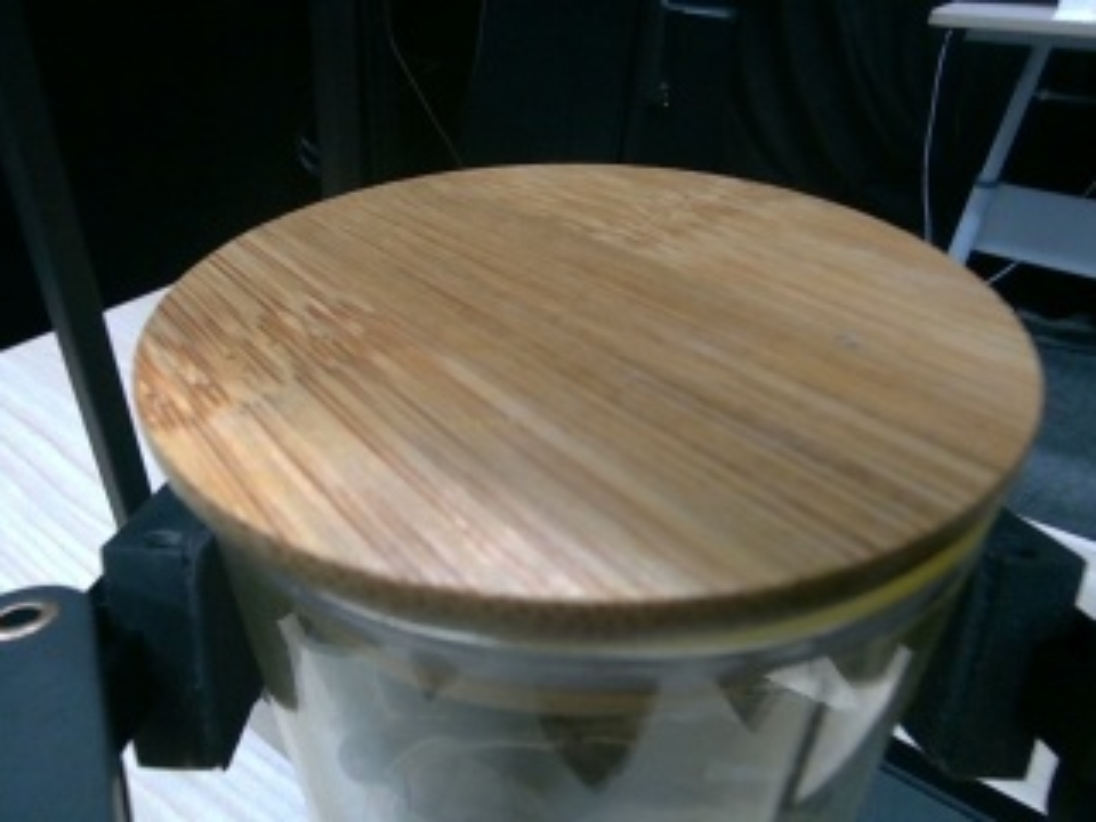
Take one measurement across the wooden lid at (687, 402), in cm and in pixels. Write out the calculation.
Actual span ≈ 7.3 cm
Edges: (138, 402), (1039, 402)
Apparent span = 1039 − 138 = 901 px
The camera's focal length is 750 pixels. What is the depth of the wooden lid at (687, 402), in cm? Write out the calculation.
Distance = focal length × actual span / apparent span = 750 × 7.3 / 901 = 6.1 cm
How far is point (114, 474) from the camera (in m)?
0.218
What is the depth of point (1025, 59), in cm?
139.2
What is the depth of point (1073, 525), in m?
1.256
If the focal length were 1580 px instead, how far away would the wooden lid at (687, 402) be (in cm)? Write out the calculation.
Distance = focal length × actual span / apparent span = 1580 × 7.3 / 901 = 12.8 cm
